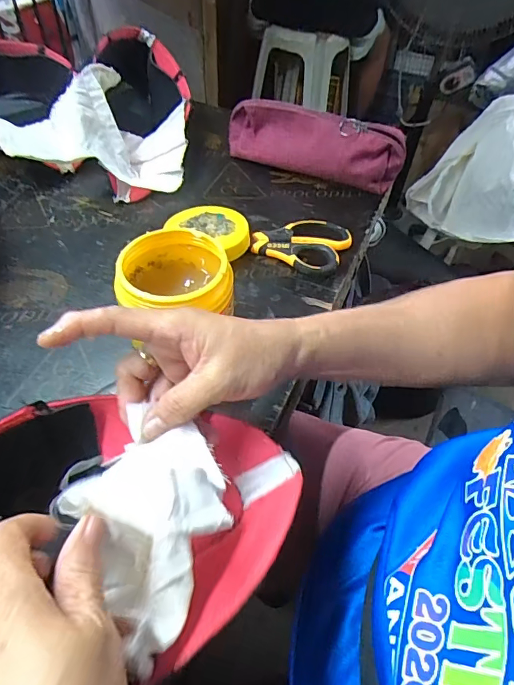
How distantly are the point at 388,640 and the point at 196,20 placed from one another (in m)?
1.612

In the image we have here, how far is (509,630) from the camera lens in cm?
17.5

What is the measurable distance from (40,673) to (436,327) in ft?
0.961

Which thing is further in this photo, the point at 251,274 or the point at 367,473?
the point at 251,274

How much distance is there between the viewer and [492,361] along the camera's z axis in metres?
0.333

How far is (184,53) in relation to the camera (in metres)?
1.509

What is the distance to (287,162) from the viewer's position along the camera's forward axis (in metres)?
0.592

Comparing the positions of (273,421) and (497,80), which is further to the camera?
(497,80)

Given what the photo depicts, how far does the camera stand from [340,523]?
369 millimetres

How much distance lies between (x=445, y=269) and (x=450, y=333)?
34.41 inches

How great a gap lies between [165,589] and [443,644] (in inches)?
5.16

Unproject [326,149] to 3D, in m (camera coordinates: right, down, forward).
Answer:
(0.086, -0.237, 0.557)

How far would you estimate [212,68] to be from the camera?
5.024ft

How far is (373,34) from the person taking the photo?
57.62 inches

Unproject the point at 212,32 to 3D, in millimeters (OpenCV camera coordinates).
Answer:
(-139, -975, 1429)

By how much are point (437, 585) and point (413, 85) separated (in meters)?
2.027

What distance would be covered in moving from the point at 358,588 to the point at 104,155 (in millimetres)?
493

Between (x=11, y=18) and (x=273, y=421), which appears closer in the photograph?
(x=273, y=421)

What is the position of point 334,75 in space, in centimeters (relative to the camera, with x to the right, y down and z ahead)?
(29.7, -102.4, 174.5)

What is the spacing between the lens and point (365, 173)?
0.556m

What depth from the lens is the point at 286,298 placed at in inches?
18.07

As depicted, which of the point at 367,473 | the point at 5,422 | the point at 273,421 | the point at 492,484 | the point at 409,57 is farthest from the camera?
the point at 409,57

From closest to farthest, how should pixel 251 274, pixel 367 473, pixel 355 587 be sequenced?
pixel 355 587
pixel 367 473
pixel 251 274
